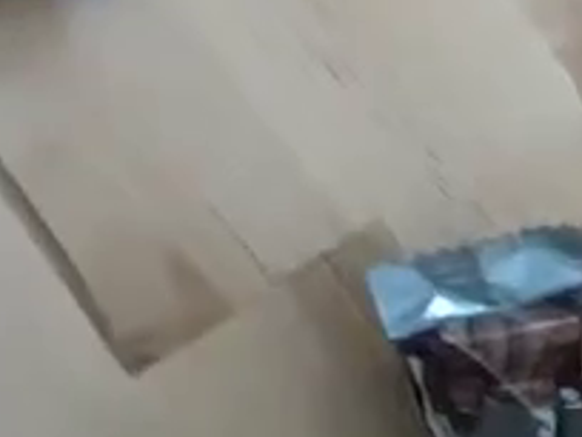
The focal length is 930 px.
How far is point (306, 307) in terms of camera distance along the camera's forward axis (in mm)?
137

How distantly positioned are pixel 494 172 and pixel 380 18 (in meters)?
0.031

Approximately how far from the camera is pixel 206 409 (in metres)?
0.131

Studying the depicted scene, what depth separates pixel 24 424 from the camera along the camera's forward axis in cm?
12.7

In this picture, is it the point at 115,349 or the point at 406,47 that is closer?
the point at 115,349

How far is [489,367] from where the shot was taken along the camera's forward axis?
123 mm

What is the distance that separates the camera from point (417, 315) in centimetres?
12.6

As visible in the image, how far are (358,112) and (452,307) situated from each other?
0.038 metres

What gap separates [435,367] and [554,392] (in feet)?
0.056

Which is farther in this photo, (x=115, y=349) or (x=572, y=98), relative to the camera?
(x=572, y=98)

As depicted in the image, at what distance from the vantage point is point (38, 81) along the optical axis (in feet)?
0.462

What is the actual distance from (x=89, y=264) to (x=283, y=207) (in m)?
0.028

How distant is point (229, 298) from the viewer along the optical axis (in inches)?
5.35

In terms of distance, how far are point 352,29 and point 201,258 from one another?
0.045m

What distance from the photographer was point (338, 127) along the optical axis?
14.7 centimetres

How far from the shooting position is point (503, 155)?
5.90 inches

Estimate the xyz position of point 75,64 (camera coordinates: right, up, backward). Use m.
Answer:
(-0.029, 0.022, -0.143)

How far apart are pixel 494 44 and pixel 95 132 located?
6.5 cm

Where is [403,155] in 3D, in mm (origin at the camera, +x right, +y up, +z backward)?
(18, 10, -147)

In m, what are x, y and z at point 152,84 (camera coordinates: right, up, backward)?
(-0.019, 0.019, -0.144)
